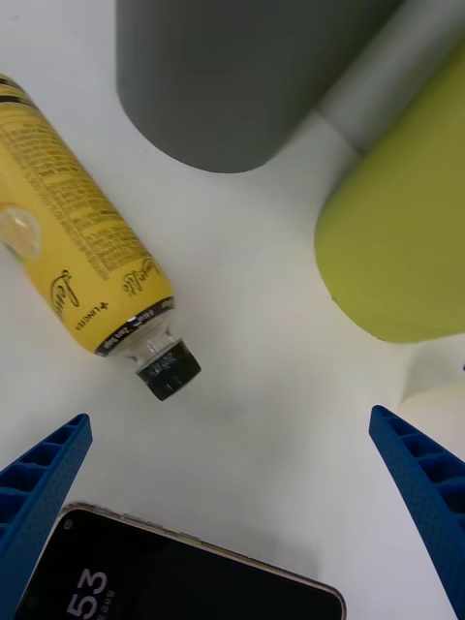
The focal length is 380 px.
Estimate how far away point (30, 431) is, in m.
0.209
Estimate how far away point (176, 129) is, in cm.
28.0
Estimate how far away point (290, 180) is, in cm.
34.6
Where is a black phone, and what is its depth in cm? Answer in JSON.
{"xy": [87, 563], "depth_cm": 16.8}
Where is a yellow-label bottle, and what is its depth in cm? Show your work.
Pixel: (72, 244)
Opposite edges: (31, 277), (117, 211)
Size in the image = √((117 - 31)² + (277 - 211)²) = 108 px
Physical size ≈ 5.8 cm
Distance from the camera = focal length · physical size / size in the image = 380 · 5.8 / 108 = 20.4 cm
